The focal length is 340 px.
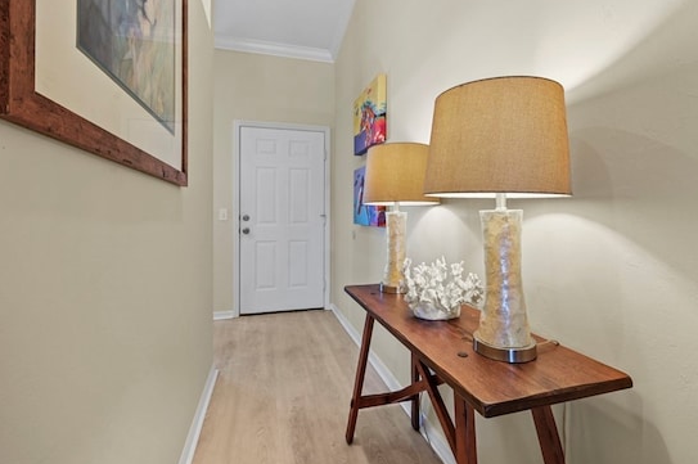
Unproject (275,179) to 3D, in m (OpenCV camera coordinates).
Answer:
(-0.77, -0.56, 3.65)

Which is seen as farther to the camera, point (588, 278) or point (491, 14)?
point (491, 14)

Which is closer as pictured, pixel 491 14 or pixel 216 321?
pixel 491 14

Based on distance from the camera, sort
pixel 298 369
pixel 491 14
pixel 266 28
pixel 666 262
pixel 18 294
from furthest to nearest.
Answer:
pixel 266 28 → pixel 298 369 → pixel 491 14 → pixel 666 262 → pixel 18 294

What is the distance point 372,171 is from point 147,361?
105 centimetres

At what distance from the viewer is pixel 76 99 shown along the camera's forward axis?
0.62 m

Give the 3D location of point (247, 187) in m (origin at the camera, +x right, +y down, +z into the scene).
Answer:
(-1.04, -0.46, 3.56)

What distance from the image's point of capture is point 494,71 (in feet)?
3.96

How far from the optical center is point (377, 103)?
2287mm

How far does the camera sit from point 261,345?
2.86 metres

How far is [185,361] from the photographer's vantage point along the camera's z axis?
1534 millimetres

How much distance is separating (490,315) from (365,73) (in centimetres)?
236

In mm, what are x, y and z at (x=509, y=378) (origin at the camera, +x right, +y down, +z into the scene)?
(339, 308, 719)

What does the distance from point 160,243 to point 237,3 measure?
9.00ft

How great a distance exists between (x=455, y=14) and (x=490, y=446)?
1.71 meters

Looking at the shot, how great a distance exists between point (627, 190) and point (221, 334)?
308 cm

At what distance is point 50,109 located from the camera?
55cm

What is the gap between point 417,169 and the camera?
4.67 ft

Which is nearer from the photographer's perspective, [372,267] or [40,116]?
[40,116]

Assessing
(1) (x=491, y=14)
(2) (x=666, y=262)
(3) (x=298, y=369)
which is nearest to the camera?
(2) (x=666, y=262)

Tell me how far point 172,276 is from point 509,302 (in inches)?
46.1

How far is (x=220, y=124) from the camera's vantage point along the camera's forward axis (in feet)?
11.4

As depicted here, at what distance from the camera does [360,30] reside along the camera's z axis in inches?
110
